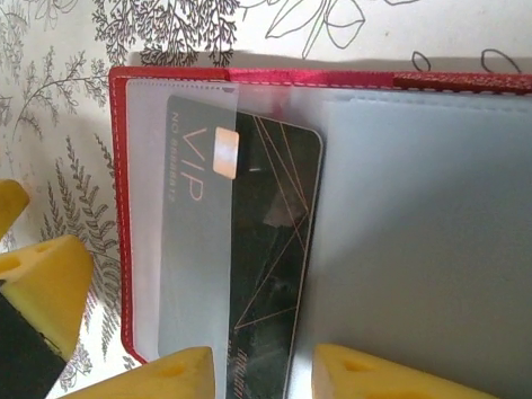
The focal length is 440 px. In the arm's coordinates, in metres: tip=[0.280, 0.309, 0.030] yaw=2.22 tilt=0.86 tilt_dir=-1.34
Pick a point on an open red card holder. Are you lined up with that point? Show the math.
Open red card holder: at (267, 76)
Going straight down, the gripper lands at: (305, 345)
Gap right in the image: about -0.008 m
Gap up in the image: about 0.062 m
Image right, in the arm's axes = (cos(yaw), sin(yaw)) = (cos(2.22), sin(2.22)) = (-0.605, 0.797)
Image up, in the arm's axes = (-sin(yaw), cos(yaw)) = (-0.797, -0.605)
Move = gap right * image right + gap up * image up = -0.008 * (-0.605, 0.797) + 0.062 * (-0.797, -0.605) = (-0.045, -0.044) m
Target = tip + move = (0.280, 0.309) + (-0.045, -0.044) = (0.235, 0.265) m
Distance to move = sqrt((-0.045)^2 + (-0.044)^2) = 0.063 m
Lined up (within 0.02 m)? 0.063 >= 0.02, so no
